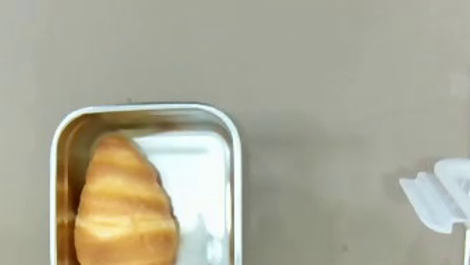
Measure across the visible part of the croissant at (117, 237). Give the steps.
Actual span: about 7.1 cm
Opposite edges: (75, 237), (178, 237)
Span in pixels = 178 - 75 = 103 px
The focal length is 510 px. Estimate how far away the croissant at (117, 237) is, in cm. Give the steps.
Distance = focal length * actual span / span in pixels = 510 * 7.1 / 103 = 35.2 cm
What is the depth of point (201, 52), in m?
0.37
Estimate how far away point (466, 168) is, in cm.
33.6
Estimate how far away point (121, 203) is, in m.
0.33
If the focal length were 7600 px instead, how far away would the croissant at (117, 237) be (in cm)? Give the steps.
Distance = focal length * actual span / span in pixels = 7600 * 7.1 / 103 = 523.9 cm
